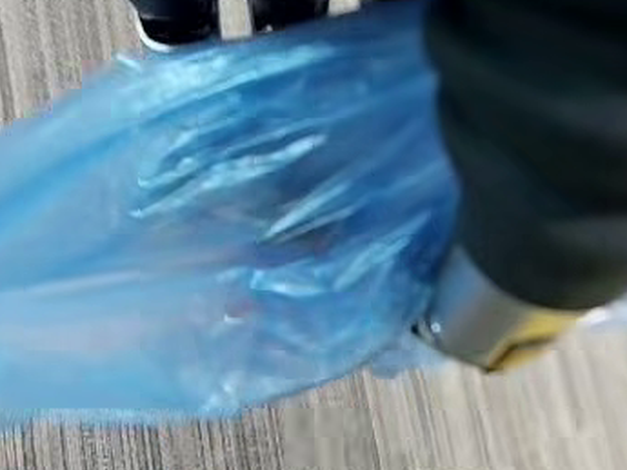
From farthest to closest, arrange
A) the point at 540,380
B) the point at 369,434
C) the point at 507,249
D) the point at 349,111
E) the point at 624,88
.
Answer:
the point at 540,380 → the point at 369,434 → the point at 349,111 → the point at 507,249 → the point at 624,88

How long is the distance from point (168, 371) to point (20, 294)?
0.033 metres

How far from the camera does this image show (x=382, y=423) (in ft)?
2.373

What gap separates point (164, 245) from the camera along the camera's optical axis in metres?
0.115

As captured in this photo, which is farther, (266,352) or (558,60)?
(266,352)

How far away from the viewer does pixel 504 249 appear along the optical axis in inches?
3.21

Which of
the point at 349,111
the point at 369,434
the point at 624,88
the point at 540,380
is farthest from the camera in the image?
the point at 540,380

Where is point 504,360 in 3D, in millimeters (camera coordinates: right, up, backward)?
(39, -26, -112)

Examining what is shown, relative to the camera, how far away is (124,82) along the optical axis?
10.7 cm

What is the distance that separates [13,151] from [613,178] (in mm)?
106

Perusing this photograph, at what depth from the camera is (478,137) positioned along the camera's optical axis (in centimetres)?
6.9

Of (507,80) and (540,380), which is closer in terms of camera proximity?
(507,80)

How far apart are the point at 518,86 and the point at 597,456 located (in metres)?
1.089

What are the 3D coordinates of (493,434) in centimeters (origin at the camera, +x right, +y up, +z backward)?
(27.0, -30.1, -82.6)

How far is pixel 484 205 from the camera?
77mm

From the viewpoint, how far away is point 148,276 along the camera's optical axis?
4.67 inches

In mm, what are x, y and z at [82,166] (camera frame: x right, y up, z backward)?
(-41, 13, -110)

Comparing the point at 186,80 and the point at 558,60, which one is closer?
the point at 558,60

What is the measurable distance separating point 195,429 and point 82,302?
1.752 ft

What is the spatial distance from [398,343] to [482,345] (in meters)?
0.020

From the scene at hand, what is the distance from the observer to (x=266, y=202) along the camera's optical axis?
11.1cm

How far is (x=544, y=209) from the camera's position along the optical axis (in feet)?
0.223
